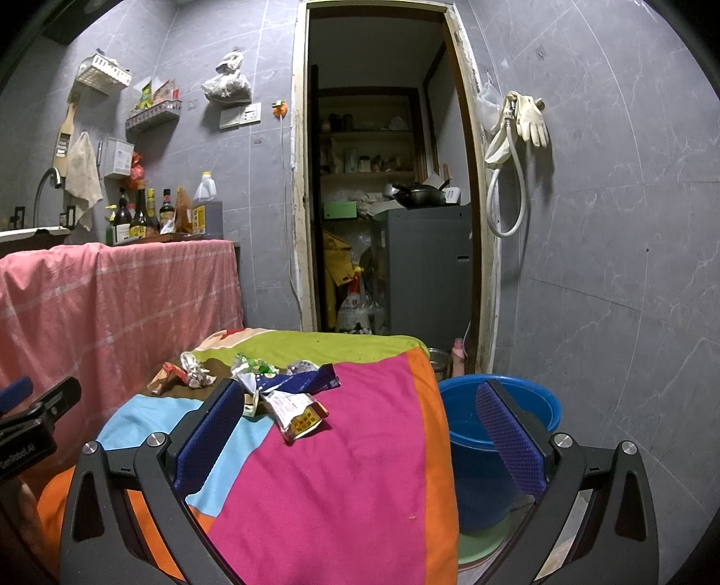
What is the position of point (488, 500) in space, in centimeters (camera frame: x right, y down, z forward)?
(23.4, 35.8, 35.7)

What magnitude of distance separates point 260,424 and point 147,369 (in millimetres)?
314

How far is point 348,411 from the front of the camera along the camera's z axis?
0.325 m

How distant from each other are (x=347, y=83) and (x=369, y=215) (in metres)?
1.229

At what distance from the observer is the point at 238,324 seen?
0.847 metres

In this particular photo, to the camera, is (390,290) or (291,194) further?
(390,290)

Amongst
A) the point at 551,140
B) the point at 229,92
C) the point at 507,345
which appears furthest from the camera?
the point at 507,345

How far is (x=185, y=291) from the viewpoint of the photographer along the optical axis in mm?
561

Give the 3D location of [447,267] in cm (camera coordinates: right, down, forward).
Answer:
(46.1, -16.5, 135.6)

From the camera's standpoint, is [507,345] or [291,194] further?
[507,345]

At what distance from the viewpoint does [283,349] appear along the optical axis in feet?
1.713

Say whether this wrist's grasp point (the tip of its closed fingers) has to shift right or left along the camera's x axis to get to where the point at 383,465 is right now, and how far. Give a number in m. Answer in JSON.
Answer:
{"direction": "right", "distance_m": 0.026}

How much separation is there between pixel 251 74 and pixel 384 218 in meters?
0.950

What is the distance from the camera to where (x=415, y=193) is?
1.461 m

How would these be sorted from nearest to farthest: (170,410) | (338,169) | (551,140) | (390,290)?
1. (170,410)
2. (551,140)
3. (390,290)
4. (338,169)

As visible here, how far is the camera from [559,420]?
0.330 metres

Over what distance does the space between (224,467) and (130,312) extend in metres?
0.344

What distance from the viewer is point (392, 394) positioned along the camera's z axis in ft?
1.158

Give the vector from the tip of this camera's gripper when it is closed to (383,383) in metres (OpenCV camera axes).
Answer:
(0.036, 0.082, 0.250)

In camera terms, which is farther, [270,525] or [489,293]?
[489,293]

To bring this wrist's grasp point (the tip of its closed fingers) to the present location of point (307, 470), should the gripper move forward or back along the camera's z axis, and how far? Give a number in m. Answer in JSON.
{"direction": "forward", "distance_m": 0.099}

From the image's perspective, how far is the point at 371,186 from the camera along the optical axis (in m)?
2.133

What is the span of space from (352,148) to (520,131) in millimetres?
1682

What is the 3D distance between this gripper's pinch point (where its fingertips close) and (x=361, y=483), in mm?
165

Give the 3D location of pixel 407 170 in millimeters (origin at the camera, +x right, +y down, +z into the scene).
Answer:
(417, -1069, 2085)

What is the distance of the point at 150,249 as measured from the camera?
0.433m

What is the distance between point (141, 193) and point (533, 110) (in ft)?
4.441
